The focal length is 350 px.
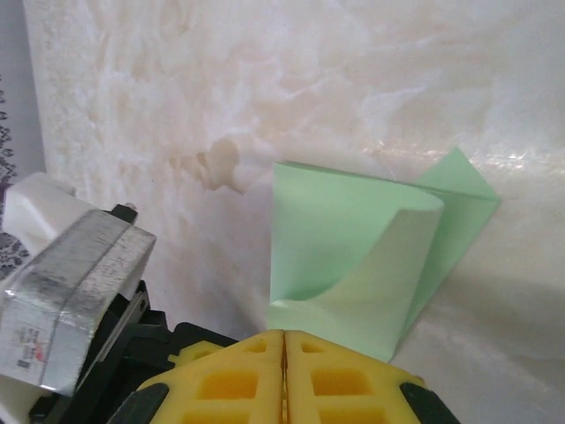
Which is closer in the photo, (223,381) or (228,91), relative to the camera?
(223,381)

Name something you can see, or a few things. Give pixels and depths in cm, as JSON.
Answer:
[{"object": "marbled worktop", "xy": [353, 79], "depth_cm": 11.3}]

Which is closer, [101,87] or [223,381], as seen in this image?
[223,381]

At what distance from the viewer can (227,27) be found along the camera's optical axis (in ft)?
0.52

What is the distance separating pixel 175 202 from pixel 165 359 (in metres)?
0.11

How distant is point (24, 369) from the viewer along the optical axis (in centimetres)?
10.2

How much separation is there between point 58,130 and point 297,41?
0.44m

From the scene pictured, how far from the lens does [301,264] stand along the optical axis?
141mm

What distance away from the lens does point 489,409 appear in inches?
3.77

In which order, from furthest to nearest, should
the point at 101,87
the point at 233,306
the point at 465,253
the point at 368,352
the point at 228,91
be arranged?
1. the point at 101,87
2. the point at 233,306
3. the point at 228,91
4. the point at 368,352
5. the point at 465,253

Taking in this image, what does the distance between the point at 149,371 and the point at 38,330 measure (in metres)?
0.06

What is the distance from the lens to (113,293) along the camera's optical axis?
9.4 cm

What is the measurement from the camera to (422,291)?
10.5 cm

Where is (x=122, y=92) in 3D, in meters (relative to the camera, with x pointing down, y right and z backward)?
(-0.095, -0.123, -0.265)

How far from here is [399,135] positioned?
0.10 metres

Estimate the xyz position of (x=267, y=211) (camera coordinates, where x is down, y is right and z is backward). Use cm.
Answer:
(-0.2, -0.7, -15.5)

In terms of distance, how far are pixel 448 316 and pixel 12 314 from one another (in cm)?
12.1

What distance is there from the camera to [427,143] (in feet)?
0.32
